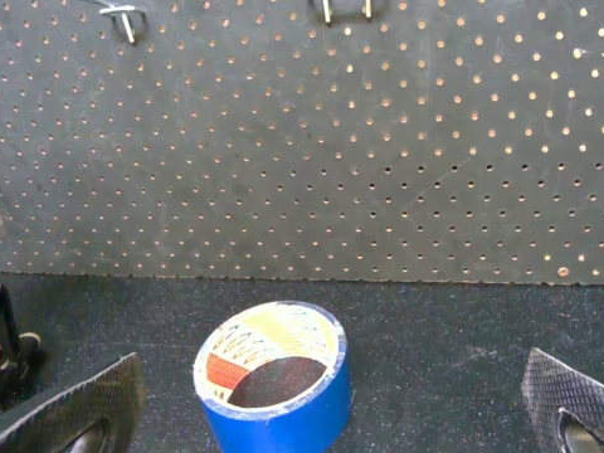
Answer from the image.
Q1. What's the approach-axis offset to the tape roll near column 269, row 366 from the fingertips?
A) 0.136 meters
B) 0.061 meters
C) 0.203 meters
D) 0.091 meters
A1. A) 0.136 meters

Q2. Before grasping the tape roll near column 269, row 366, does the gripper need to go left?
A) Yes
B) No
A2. A) Yes

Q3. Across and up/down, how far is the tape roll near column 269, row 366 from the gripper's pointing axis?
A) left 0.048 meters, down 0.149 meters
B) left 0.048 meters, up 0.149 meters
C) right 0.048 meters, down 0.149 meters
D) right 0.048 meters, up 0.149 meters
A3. A) left 0.048 meters, down 0.149 meters

